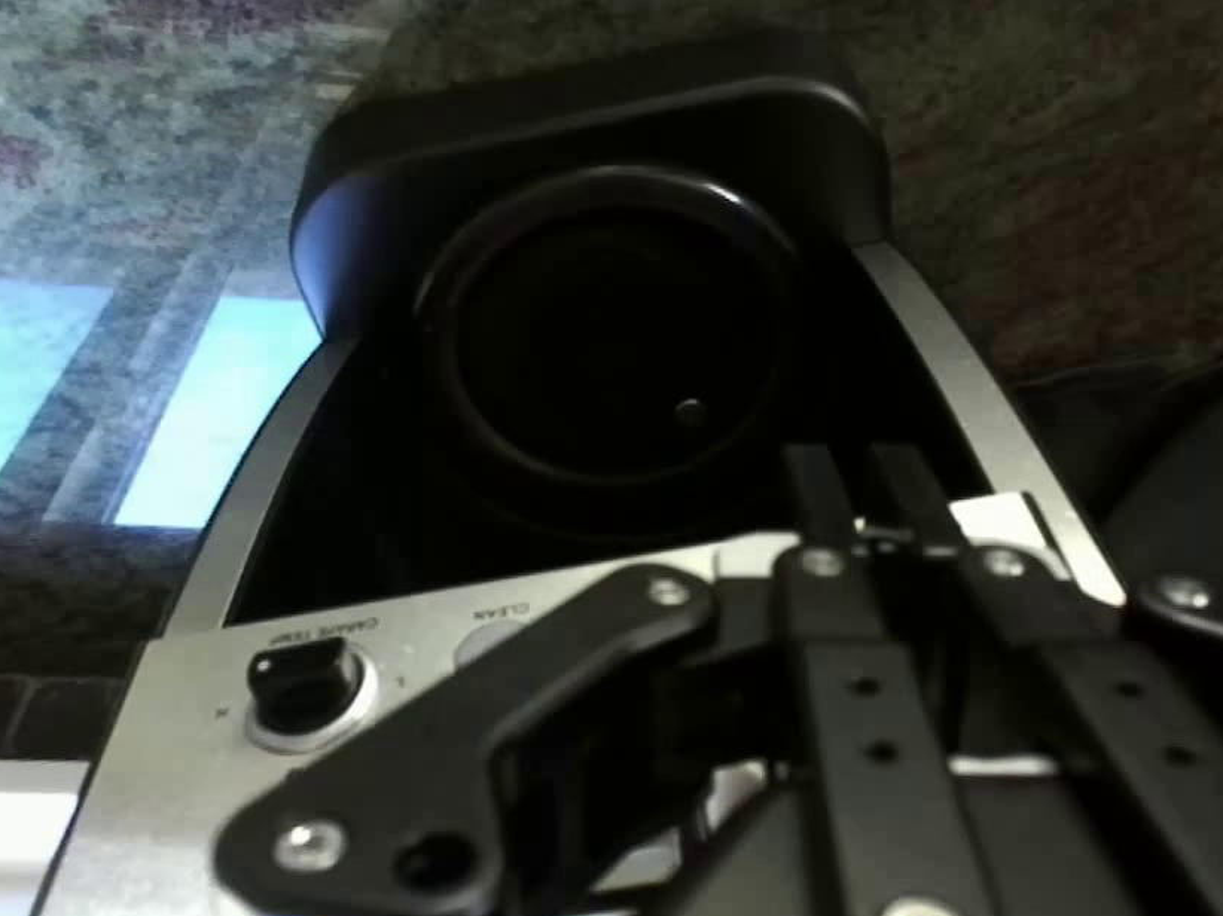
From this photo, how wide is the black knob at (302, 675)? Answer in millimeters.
19
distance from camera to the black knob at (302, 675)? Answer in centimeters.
18.3
